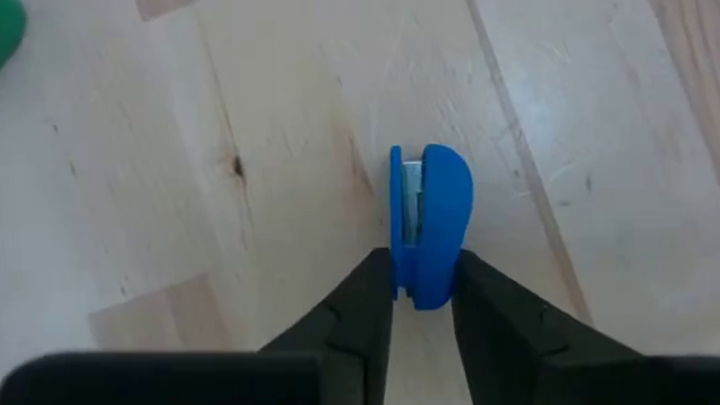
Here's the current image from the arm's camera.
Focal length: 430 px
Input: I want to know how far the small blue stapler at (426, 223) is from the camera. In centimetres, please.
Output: around 9.8 cm
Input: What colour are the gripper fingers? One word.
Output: Black
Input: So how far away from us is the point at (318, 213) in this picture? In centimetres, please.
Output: around 11.9 cm
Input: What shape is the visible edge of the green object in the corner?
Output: Rounded, curved edge
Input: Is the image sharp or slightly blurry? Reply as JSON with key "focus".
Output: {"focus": "slightly blurry"}
